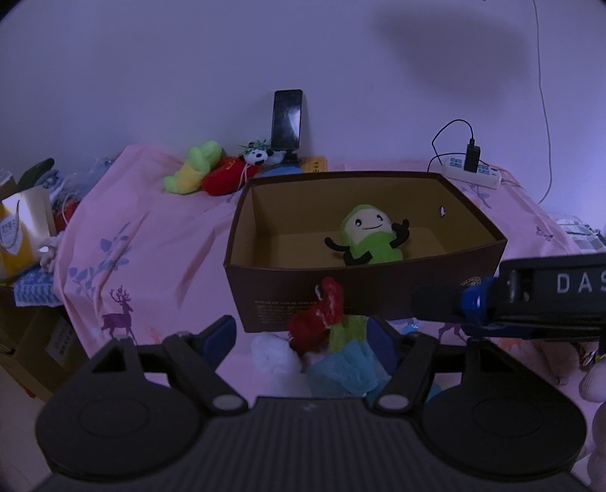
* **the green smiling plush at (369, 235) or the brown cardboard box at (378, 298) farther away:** The green smiling plush.
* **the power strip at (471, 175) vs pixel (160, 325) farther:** The power strip at (471, 175).
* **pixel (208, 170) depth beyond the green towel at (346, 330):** 0.361 m.
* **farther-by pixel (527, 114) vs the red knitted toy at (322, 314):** 0.347 m.
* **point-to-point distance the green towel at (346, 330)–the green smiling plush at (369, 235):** 0.143 m.
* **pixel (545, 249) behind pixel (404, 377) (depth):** 0.330 m.
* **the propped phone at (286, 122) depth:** 0.622 m.
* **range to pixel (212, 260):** 0.413 m.
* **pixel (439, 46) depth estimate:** 0.519 m.
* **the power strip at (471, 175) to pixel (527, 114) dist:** 0.333 m.
